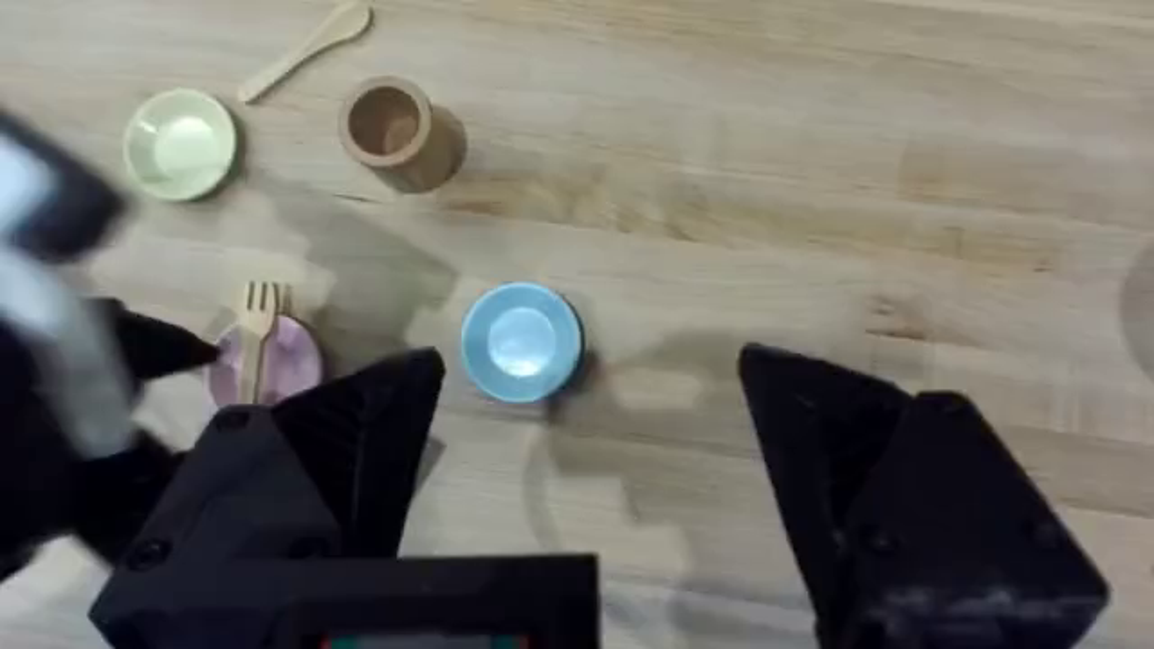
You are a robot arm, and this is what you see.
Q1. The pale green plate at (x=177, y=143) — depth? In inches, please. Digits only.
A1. 18.1

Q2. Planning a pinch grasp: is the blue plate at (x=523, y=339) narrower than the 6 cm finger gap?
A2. No.

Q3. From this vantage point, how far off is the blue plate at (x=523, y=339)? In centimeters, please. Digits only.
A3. 43.2

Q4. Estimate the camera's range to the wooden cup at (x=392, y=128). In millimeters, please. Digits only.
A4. 429

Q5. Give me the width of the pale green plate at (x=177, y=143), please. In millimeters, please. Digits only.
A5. 83

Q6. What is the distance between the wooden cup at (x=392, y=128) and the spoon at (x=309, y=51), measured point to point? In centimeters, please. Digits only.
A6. 10.2

